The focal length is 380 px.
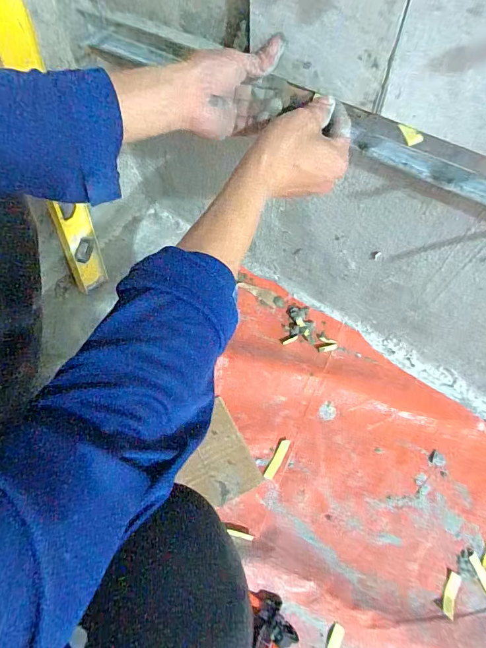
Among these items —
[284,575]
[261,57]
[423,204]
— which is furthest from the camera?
[284,575]

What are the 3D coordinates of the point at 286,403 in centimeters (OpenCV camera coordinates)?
(6.9, 12.6, 60.6)

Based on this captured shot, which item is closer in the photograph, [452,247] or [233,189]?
[233,189]

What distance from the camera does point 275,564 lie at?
0.481 m

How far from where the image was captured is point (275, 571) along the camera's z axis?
1.565ft

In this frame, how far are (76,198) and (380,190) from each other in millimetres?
330

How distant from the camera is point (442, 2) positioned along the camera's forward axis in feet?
0.904

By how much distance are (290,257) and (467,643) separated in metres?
0.556

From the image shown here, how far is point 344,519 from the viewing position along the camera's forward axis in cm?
52.8

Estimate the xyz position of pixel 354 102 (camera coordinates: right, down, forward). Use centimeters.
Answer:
(10.7, -21.3, 36.7)

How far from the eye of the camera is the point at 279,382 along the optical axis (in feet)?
2.018

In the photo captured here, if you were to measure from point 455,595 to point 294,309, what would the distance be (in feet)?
1.493

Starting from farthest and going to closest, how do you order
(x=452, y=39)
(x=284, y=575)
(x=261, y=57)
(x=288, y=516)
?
(x=288, y=516)
(x=284, y=575)
(x=261, y=57)
(x=452, y=39)

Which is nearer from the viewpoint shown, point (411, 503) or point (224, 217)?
point (224, 217)

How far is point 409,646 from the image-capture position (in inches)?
17.56

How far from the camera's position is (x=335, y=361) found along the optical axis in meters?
0.634

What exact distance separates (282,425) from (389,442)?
6.37 inches

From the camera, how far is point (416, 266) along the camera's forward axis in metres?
0.491

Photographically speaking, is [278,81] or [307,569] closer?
[278,81]

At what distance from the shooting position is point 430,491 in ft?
1.790

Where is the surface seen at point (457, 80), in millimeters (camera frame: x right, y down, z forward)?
(171, -194, 304)

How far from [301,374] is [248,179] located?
1.223 ft

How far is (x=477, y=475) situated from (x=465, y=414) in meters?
0.087
